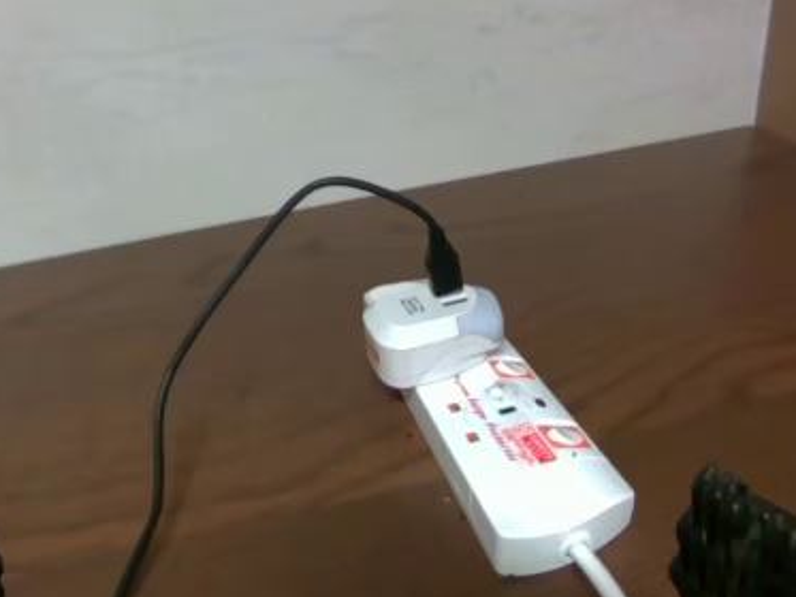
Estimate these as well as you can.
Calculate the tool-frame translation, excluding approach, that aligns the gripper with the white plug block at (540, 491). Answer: right: 8.7 cm, down: 11.4 cm
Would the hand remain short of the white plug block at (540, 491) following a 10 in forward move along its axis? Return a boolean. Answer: false
